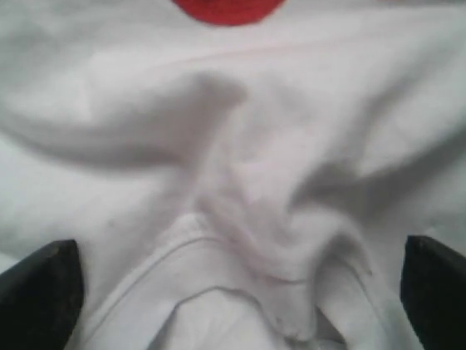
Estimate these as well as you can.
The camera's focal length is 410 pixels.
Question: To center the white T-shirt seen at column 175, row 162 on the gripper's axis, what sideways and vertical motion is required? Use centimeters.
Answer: 2 cm to the left / 3 cm up

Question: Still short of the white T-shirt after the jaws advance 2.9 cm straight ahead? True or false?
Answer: false

